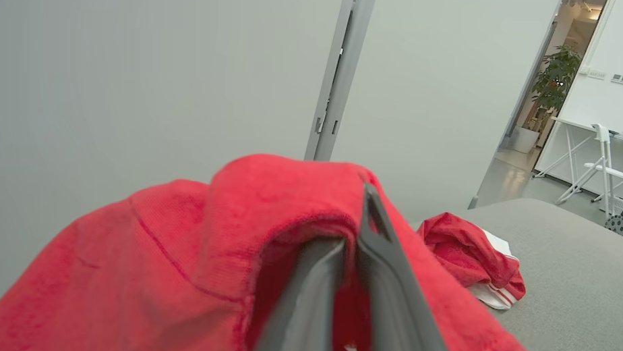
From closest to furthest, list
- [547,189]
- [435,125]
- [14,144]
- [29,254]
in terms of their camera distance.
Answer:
[14,144] < [29,254] < [435,125] < [547,189]

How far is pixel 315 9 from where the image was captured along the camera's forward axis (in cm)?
62.1

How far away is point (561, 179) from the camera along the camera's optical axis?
11.559ft

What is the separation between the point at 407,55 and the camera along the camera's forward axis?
81.2 cm

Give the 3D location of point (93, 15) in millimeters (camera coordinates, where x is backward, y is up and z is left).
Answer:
(-441, 209, 283)

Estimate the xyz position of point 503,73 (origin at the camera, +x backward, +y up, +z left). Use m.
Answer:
(-1.126, 0.367, -0.691)

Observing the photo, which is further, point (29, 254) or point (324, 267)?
point (29, 254)

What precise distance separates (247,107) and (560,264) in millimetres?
694

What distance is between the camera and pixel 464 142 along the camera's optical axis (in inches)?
46.33

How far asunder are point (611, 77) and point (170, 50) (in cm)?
433.2

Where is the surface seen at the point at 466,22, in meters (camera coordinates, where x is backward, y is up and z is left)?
(-0.884, 0.430, -0.434)

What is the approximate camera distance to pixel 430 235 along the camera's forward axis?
0.500 m

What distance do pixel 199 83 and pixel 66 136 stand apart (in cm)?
20.3

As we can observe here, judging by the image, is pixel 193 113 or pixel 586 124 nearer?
pixel 193 113

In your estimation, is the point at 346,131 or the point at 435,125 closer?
the point at 346,131

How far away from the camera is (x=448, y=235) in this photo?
482mm

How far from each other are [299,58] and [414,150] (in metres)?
0.523

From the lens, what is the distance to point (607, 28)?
312.7 cm

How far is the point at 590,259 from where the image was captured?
2.238 ft

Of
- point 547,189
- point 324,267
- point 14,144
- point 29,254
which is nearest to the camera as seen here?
point 324,267

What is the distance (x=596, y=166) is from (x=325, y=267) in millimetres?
3880

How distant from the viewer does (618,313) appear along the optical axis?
50.4 centimetres

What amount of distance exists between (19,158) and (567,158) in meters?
4.425
